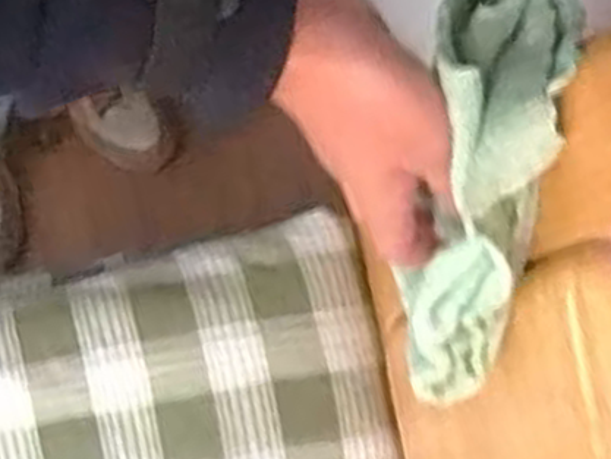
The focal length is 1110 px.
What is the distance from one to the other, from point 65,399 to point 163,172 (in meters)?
0.665

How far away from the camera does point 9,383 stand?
2.386 ft

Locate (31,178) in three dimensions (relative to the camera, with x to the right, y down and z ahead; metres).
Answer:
(-0.337, -0.062, 1.341)

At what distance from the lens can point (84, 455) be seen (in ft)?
2.420

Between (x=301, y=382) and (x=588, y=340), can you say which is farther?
(x=301, y=382)

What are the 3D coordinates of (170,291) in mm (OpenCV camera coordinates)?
(-92, 42, 757)

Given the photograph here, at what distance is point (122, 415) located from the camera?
738 millimetres

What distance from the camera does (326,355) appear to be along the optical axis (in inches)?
29.82

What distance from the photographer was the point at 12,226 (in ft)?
4.332

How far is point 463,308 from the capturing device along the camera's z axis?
0.462 m

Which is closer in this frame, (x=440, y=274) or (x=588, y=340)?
(x=588, y=340)

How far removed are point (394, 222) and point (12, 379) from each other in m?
0.370

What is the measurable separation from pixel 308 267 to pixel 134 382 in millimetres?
141

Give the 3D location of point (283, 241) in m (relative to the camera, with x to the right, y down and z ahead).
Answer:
(-0.016, 0.008, 0.774)

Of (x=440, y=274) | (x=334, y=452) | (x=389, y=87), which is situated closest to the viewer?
(x=389, y=87)

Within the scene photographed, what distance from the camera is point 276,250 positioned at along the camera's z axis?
77.3cm

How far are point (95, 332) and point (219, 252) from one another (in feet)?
0.328

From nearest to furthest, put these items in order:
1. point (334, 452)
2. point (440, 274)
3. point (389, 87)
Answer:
point (389, 87)
point (440, 274)
point (334, 452)

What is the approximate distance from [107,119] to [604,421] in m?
1.002

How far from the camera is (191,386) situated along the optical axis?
744mm

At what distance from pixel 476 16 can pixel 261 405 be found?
371mm

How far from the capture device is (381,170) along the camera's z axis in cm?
43.0
